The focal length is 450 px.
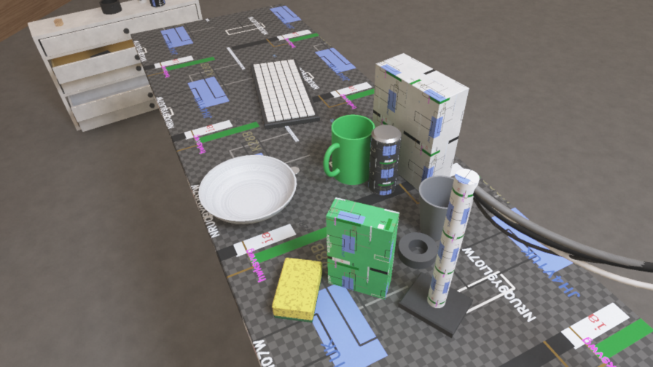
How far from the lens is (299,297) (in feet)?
2.21

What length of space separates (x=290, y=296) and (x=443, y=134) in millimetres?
382

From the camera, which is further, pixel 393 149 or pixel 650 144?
pixel 650 144

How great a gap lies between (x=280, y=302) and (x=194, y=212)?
1358 millimetres

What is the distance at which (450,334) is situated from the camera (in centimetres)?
64.8

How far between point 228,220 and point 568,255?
51.8 cm

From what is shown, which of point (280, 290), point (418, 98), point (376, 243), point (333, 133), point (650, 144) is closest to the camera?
point (376, 243)

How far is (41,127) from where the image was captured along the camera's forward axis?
7.960ft

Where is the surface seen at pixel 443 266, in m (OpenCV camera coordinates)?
(0.157, 0.111, 0.608)

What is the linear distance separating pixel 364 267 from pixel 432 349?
149 mm

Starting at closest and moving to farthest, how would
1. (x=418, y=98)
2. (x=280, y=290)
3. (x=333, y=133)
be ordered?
(x=280, y=290) < (x=418, y=98) < (x=333, y=133)

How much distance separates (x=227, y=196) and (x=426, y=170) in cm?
38.2

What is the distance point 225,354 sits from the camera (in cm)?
145.3

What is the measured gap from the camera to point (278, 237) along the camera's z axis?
80.3 centimetres

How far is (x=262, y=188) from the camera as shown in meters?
0.89

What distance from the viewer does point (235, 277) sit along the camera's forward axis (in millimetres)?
740

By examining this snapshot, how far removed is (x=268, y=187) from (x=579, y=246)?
1.864 ft

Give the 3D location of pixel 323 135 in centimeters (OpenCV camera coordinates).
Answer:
(-0.6, -11.0, 102.6)

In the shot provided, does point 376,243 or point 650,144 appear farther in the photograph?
point 650,144

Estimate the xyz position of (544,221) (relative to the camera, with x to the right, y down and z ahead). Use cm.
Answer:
(88.9, 15.3, 185.1)

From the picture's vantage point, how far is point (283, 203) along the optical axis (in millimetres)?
843

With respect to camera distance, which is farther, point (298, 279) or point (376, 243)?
point (298, 279)

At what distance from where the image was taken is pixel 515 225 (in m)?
0.51
